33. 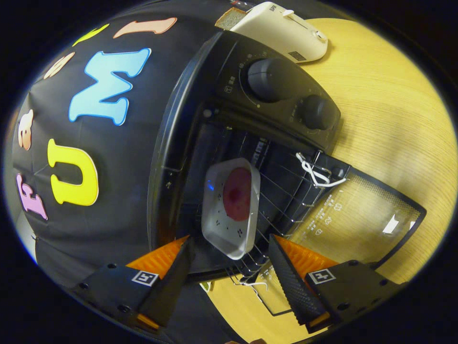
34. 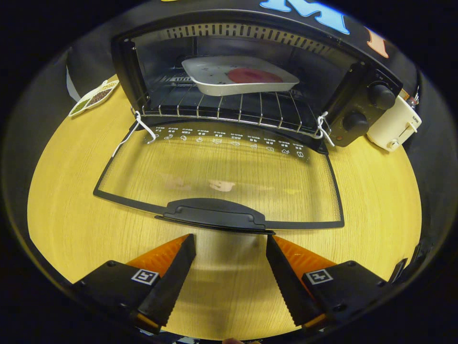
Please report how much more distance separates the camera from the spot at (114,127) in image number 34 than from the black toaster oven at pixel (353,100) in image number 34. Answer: 9.8 cm
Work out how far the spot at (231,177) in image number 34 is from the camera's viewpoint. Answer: 18.4 cm
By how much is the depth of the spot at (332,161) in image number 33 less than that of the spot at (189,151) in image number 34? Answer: 5.5 cm
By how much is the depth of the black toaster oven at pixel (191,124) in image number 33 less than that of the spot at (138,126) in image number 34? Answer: 7.3 cm
